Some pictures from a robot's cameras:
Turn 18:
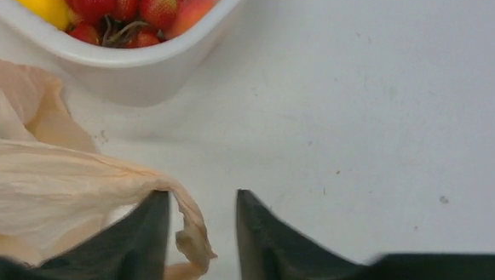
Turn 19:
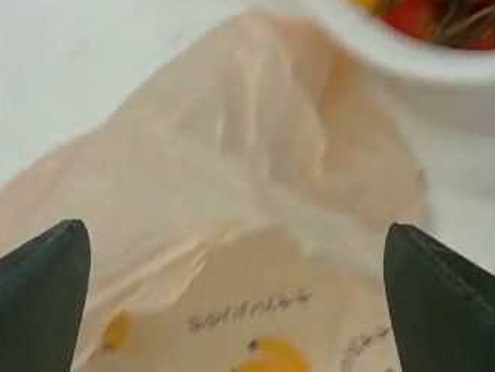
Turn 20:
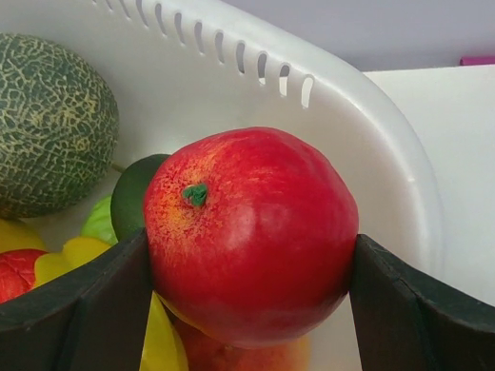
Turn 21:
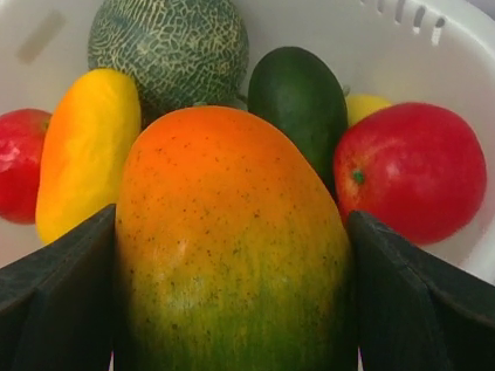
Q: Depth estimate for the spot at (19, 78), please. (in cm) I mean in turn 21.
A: Approx. 37.4 cm.
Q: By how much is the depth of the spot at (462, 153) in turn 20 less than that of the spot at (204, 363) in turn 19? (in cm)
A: 12.8 cm.
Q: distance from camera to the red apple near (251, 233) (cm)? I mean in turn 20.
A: Approx. 11.6 cm.
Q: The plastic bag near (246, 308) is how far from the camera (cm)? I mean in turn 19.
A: Approx. 43.9 cm.
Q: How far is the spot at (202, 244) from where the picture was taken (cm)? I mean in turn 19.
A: Approx. 25.0 cm.
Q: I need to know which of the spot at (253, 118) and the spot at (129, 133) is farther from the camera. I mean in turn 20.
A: The spot at (129, 133).
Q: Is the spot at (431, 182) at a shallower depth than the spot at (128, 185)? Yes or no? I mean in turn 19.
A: No.
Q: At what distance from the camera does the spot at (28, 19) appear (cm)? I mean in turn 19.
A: Approx. 62.1 cm.
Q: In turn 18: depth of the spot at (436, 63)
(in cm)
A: Approx. 52.4 cm.
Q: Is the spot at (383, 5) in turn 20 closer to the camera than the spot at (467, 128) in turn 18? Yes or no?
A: Yes.
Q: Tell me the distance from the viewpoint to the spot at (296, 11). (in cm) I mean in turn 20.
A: Approx. 29.2 cm.
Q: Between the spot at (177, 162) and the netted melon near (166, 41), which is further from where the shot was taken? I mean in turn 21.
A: The netted melon near (166, 41).
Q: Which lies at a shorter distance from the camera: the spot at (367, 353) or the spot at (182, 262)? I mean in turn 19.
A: The spot at (182, 262).
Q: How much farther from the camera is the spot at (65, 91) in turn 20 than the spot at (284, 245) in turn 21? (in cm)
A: 13.6 cm.
